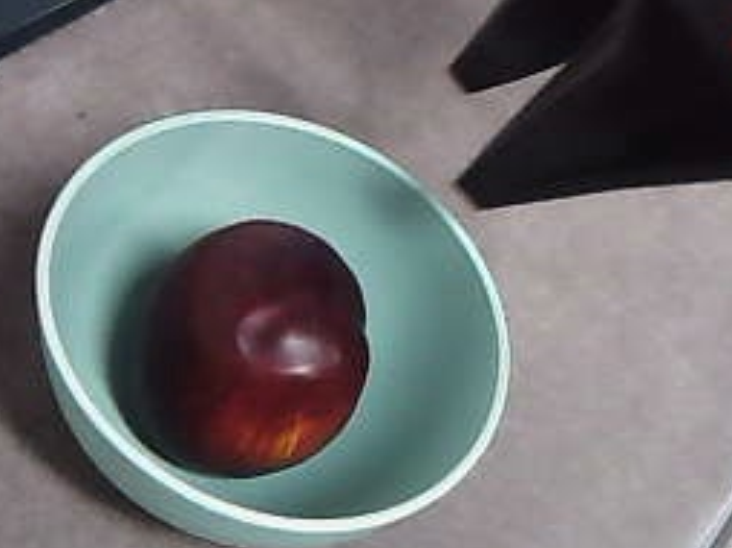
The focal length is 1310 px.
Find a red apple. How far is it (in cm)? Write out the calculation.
Pixel: (257, 353)
Endpoints: (256, 220), (256, 474)
Size in the image = 474 - 220 = 254 px
Real size ≈ 6.5 cm
Depth = focal length · real size / size in the image = 1310 · 6.5 / 254 = 33.5 cm
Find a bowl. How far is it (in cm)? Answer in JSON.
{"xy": [183, 177], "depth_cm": 35.6}
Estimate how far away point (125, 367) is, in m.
0.354
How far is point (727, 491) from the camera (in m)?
0.431
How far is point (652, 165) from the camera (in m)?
0.325
